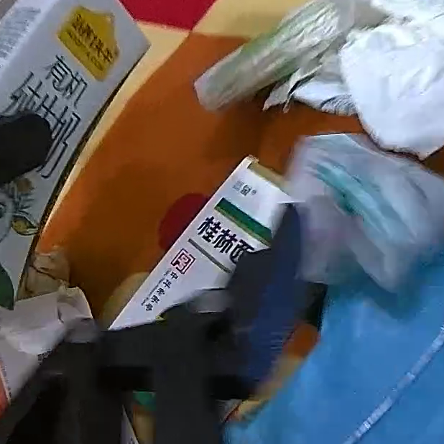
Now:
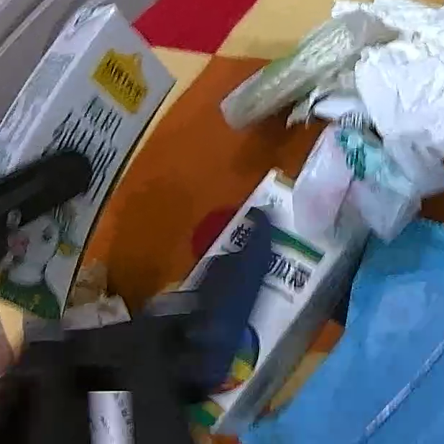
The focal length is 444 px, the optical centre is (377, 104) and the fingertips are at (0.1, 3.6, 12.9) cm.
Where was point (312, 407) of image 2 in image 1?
[285, 418]
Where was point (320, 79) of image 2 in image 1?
[303, 61]
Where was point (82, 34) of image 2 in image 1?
out of view
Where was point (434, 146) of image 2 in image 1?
[423, 138]
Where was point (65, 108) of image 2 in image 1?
[26, 68]
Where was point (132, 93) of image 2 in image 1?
[100, 57]
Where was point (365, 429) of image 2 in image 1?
out of view
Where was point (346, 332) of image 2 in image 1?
[322, 338]
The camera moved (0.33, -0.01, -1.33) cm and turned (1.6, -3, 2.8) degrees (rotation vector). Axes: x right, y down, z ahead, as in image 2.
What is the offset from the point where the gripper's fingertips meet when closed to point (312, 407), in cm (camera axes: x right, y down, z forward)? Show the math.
Match in image 1: (285, 418)
Lens distortion: too large to triangulate
Depth by eye ≈ 11.7 cm
Right of the camera ≈ -2.1 cm
Down from the camera ≈ 9.7 cm
Offset = (right, down, depth) - fingertips = (-2.1, 9.7, 11.7) - (0.1, 3.6, 12.9) = (-2.2, 6.1, -1.2) cm
Would the fingertips close on that exact spot? no
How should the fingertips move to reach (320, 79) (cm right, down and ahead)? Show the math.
Match in image 1: (303, 61)
Lens distortion: small
With the camera's turn undone = (303, 61) rotated by (-1.6, 3, -2.8) degrees = (325, 77)
Parallax in x = 325 - 320 = 5 px, too small to triangulate
Depth by eye ≈ 19.3 cm
Right of the camera = (x - centre x) · depth / focal length = (320 - 377) · 19.3 / 444 = -2.5 cm
Down from the camera = (y - centre y) · depth / focal length = (79 - 104) · 19.3 / 444 = -1.1 cm
Offset = (right, down, depth) - fingertips = (-2.5, -1.1, 19.3) - (0.1, 3.6, 12.9) = (-2.6, -4.7, 6.4) cm
Would the fingertips close on that exact spot? no
